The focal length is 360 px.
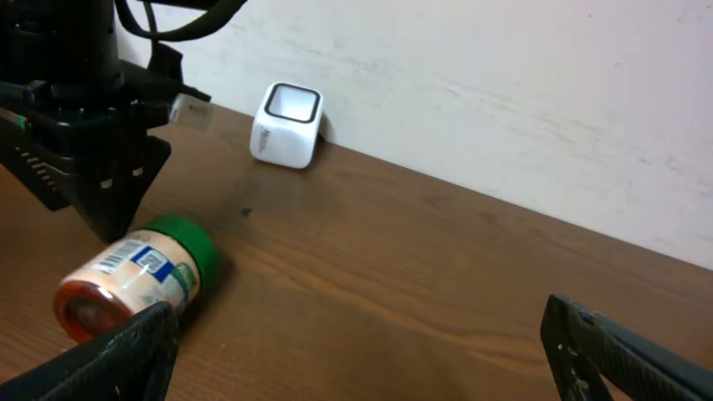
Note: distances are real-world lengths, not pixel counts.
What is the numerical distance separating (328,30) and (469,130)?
0.265 metres

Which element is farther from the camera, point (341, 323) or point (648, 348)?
point (341, 323)

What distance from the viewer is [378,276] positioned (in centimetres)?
36.6

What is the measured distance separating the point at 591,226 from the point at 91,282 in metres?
0.649

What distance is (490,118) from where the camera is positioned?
542 millimetres

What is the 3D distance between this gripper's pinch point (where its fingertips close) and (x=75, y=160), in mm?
177

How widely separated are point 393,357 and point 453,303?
0.099 m

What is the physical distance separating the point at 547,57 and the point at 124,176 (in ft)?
1.701

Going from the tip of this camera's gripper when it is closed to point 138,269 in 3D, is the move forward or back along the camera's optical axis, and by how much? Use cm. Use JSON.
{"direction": "forward", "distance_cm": 13.4}

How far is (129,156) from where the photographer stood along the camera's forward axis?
21.0 cm

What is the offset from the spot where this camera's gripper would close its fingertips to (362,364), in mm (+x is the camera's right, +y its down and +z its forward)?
(7, 93, 183)

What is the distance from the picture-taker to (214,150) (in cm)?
50.7

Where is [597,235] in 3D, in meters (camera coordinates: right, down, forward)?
(0.388, 0.058, 0.569)

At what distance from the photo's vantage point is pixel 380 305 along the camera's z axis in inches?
13.17

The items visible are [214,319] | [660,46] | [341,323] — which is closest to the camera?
[214,319]

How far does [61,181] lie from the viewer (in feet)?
0.625

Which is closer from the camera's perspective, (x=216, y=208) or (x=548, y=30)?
(x=216, y=208)

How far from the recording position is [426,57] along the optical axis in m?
0.527

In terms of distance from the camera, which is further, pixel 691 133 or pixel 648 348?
pixel 691 133

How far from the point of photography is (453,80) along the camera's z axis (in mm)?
531

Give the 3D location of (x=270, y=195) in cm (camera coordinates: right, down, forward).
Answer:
(-10.2, -0.4, 44.4)

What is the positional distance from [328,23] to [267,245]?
1.185 ft

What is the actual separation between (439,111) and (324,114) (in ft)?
0.617

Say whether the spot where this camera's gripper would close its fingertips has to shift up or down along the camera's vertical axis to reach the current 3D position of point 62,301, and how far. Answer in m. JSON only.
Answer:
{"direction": "down", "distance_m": 0.026}

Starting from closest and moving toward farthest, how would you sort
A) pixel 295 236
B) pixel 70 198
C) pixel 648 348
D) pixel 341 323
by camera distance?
pixel 648 348
pixel 70 198
pixel 341 323
pixel 295 236

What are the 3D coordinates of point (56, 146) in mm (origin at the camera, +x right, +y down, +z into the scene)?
(-155, -27, 187)

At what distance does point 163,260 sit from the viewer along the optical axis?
243mm
